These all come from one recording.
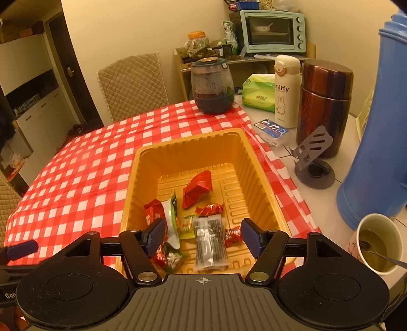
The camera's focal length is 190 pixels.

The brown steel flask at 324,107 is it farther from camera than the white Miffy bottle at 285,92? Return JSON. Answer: {"result": false}
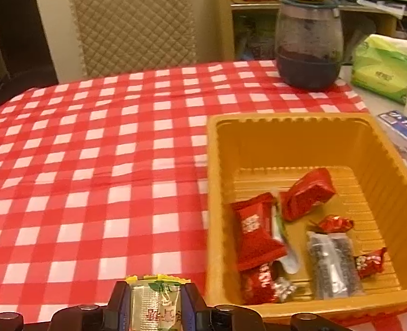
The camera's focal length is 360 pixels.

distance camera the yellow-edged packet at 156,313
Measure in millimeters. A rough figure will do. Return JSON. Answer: {"result_mm": 125}
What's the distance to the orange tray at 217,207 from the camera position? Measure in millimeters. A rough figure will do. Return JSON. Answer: {"result_mm": 318}
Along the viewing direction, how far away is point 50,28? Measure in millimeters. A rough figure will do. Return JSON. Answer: {"result_mm": 1423}
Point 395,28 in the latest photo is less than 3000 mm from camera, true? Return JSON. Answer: {"result": true}
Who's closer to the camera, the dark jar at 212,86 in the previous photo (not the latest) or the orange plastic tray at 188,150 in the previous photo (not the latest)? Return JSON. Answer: {"result": "orange plastic tray"}
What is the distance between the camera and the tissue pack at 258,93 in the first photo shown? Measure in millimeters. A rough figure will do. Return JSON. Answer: {"result_mm": 523}
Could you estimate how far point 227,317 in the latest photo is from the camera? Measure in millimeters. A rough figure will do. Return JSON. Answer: {"result_mm": 93}
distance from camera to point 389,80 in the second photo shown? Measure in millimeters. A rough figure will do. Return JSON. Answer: {"result_mm": 609}
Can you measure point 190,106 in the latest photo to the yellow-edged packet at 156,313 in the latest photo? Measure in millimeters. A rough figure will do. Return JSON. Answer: {"result_mm": 506}
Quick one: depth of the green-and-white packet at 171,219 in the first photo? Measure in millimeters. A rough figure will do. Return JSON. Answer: {"result_mm": 285}
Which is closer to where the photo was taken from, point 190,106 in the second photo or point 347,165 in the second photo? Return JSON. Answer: {"result": "point 347,165 in the second photo"}
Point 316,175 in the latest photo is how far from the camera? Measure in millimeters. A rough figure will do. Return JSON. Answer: {"result_mm": 382}
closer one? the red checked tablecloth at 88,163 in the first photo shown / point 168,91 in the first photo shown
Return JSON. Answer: {"result": "red checked tablecloth at 88,163 in the first photo shown"}
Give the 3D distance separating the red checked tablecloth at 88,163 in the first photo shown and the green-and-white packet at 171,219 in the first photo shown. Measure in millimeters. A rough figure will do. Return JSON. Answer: {"result_mm": 378}
